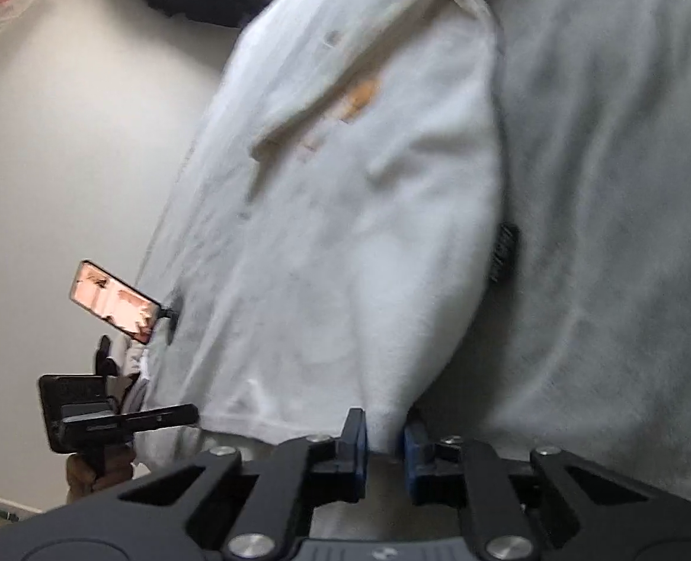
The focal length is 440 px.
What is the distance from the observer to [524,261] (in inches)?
5.85

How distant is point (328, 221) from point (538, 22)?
0.601 feet

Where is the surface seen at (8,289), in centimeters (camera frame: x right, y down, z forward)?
(-149.9, 0.6, 152.5)

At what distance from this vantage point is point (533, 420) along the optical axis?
12.3 cm

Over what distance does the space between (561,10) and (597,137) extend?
3.83 inches

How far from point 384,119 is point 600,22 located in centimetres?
15.8

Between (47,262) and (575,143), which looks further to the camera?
(47,262)

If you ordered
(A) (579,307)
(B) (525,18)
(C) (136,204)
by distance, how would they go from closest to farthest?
(A) (579,307) → (B) (525,18) → (C) (136,204)

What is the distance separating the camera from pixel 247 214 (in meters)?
0.489

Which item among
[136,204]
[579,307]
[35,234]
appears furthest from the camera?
[136,204]

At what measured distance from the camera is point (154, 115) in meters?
2.060

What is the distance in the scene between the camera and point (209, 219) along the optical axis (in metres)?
0.681

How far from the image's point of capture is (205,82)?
2.252 meters

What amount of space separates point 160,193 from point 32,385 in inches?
43.26

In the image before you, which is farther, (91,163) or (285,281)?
(91,163)

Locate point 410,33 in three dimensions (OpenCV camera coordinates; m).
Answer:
(0.048, -0.198, 0.310)

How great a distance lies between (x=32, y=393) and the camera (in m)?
1.517

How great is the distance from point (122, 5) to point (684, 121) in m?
2.869

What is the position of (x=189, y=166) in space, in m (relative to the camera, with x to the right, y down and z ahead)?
(-0.474, -0.349, 1.252)

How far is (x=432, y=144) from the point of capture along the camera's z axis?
21.7cm

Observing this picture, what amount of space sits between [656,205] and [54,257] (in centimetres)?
211.2

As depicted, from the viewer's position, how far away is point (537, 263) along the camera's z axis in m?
0.143

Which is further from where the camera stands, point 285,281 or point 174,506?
point 285,281
